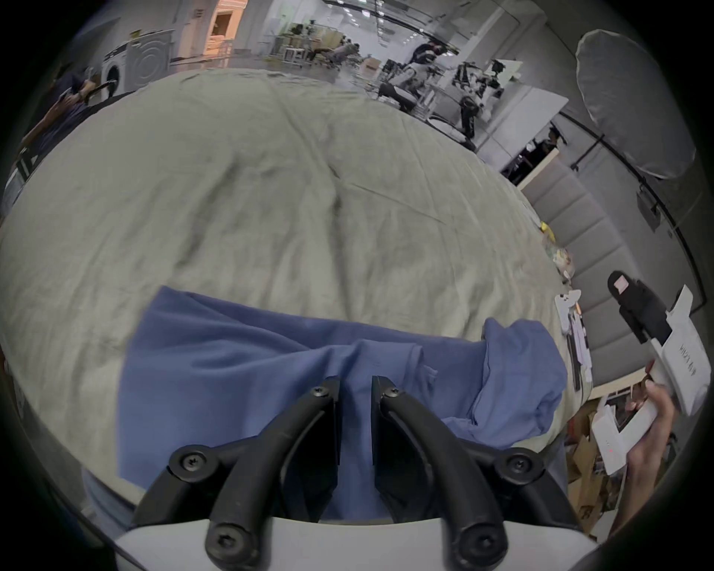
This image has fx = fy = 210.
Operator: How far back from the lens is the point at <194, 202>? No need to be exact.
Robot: 0.16 metres.
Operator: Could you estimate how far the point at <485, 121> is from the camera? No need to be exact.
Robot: 2.35 metres.
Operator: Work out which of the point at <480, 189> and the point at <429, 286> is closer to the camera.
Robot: The point at <429, 286>.
